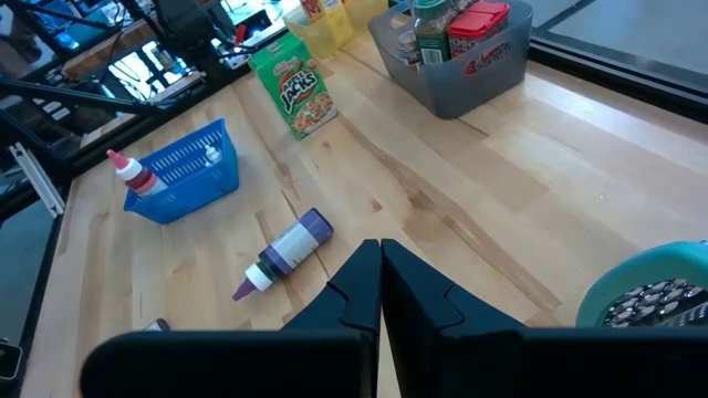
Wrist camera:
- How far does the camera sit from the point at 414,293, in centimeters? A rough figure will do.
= 7
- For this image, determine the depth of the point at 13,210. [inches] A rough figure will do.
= 28
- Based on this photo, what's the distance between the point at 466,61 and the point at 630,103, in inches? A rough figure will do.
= 7
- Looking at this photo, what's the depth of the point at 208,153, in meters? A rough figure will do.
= 0.50
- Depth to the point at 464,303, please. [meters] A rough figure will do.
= 0.07
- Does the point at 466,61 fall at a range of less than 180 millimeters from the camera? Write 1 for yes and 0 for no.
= 0
